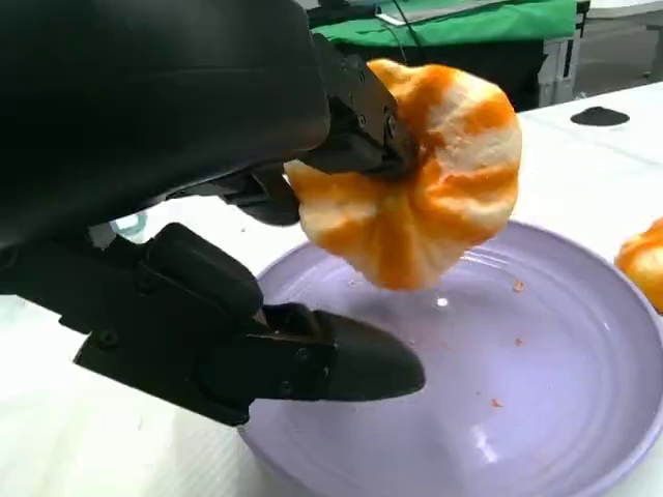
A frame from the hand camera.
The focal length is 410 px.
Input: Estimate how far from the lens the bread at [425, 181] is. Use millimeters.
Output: 151 mm
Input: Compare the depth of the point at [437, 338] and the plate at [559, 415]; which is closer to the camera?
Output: The plate at [559, 415]
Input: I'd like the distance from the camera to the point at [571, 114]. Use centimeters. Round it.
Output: 50 cm
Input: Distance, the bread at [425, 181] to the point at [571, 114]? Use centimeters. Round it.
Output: 46 cm
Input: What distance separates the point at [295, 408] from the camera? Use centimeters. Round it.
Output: 18 cm
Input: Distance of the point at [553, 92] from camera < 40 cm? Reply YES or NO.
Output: NO
